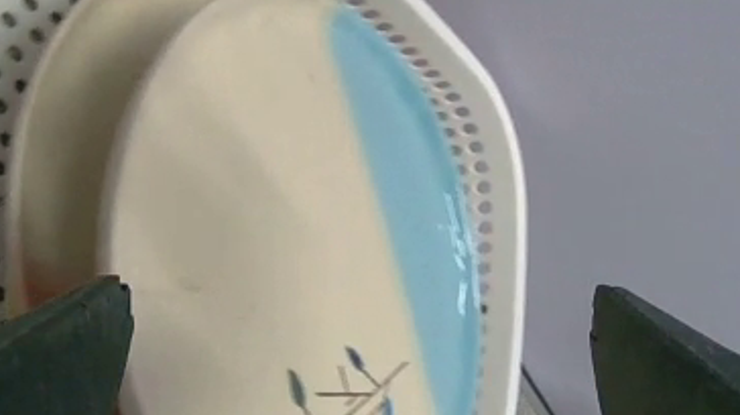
The cream plate near (116, 31) is positioned to the gripper's left.
In the left-right direction, the pale plate near (283, 228) is displaced from the claw by 30 mm to the left.
The remaining forward travel before the fingers are even with the pale plate near (283, 228) is 77 mm.
The cream plate near (116, 31) lies at roughly 267 mm from the camera.
